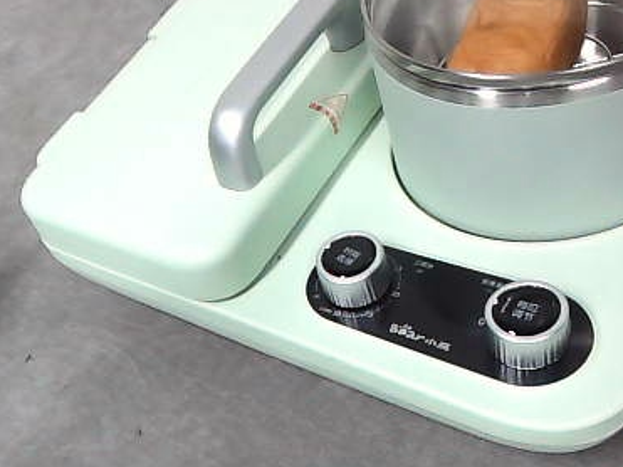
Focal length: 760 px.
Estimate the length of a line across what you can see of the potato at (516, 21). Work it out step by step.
Real size: about 5.5 cm
Edge pixels: (467, 21), (586, 21)
Size in pixels = 586 - 467 = 119 px
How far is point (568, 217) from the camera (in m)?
0.338
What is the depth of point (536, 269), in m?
0.346
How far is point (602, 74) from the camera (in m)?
0.282
